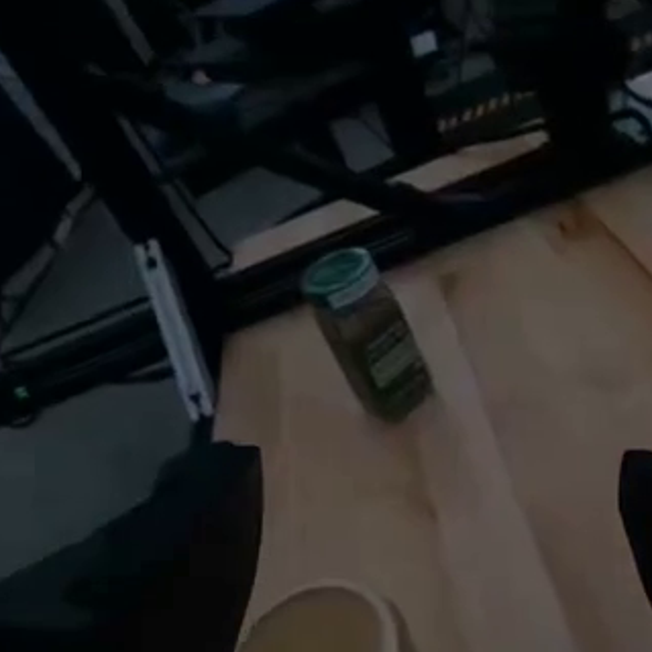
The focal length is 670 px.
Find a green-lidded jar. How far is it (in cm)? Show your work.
Location: (369, 331)
Opposite edges: (328, 256), (409, 411)
Apparent span = √((409 - 328)² + (411 - 256)²) = 175 px
Real span ≈ 11.2 cm
Distance = focal length × real span / apparent span = 670 × 11.2 / 175 = 42.9 cm
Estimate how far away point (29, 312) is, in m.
3.15
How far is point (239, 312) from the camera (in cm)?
59.7
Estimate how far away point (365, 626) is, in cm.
20.8
